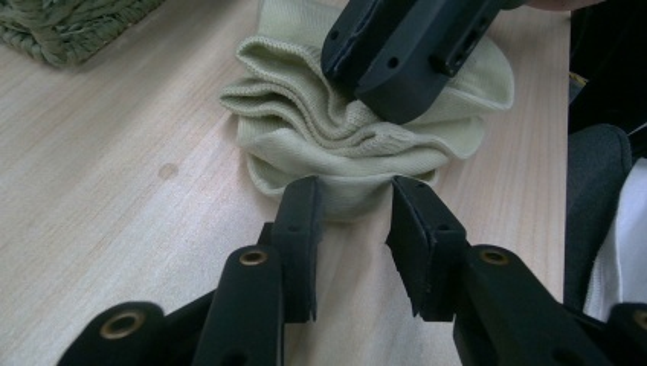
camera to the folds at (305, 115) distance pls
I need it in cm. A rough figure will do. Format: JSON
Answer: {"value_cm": 9}
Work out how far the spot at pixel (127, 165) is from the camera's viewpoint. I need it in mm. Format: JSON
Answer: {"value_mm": 107}
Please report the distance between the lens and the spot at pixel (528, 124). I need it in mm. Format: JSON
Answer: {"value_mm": 168}
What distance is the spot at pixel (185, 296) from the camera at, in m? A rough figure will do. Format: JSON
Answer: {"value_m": 0.09}
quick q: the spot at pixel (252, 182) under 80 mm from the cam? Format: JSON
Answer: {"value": false}
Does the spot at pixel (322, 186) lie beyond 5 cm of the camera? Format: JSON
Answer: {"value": true}
